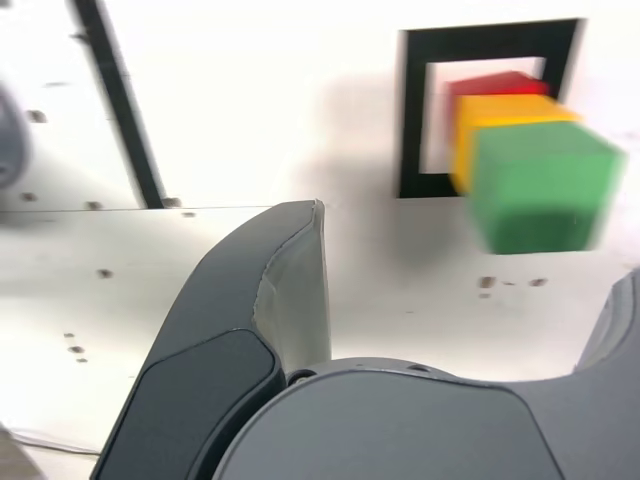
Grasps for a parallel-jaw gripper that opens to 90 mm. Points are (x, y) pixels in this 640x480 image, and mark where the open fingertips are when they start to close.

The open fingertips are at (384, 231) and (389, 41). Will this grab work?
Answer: No

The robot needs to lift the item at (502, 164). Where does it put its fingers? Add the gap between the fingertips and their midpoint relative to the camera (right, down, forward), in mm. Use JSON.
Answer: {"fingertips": [[527, 66], [529, 257]], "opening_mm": 90, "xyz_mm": [91, -28, 167]}

